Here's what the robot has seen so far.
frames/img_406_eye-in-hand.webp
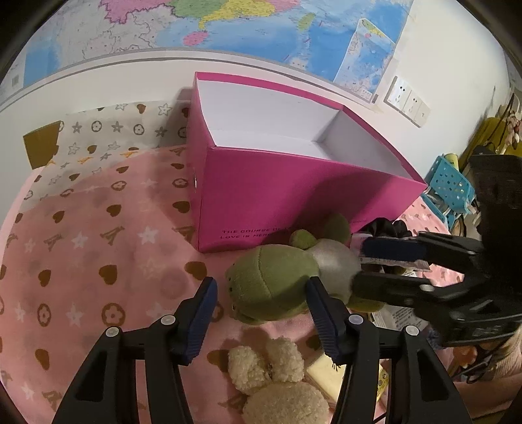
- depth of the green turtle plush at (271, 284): 11 cm
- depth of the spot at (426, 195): 73 cm
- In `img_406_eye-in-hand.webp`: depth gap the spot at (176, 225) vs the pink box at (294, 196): 4 cm
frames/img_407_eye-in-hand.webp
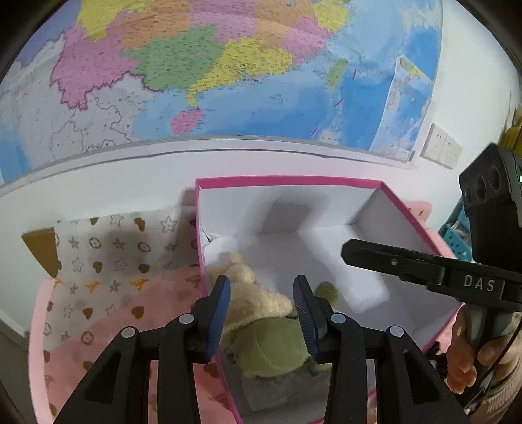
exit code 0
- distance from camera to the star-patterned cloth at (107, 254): 23 cm
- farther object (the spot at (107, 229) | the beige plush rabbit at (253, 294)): the spot at (107, 229)
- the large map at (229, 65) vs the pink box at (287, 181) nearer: the large map
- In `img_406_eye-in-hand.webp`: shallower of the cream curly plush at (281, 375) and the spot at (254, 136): the cream curly plush at (281, 375)
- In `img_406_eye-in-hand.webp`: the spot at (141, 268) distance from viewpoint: 15 cm
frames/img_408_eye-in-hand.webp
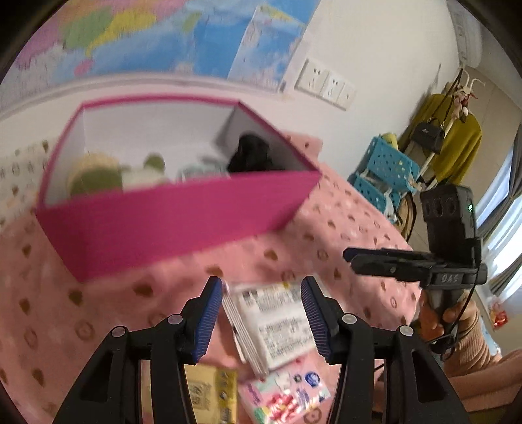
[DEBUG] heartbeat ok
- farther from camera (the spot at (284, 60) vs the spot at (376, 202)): the spot at (376, 202)
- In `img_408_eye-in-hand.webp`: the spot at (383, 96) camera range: 55 cm
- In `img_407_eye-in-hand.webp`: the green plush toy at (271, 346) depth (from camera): 14 cm
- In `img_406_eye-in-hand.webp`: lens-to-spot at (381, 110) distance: 39 cm
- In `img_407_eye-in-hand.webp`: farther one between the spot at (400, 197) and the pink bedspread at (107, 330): the spot at (400, 197)
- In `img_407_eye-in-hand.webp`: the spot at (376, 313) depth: 24 cm
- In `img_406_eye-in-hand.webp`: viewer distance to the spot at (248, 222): 15 cm
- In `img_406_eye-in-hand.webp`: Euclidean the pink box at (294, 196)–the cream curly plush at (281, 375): 12 cm
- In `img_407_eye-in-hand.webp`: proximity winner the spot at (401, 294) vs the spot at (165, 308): the spot at (165, 308)
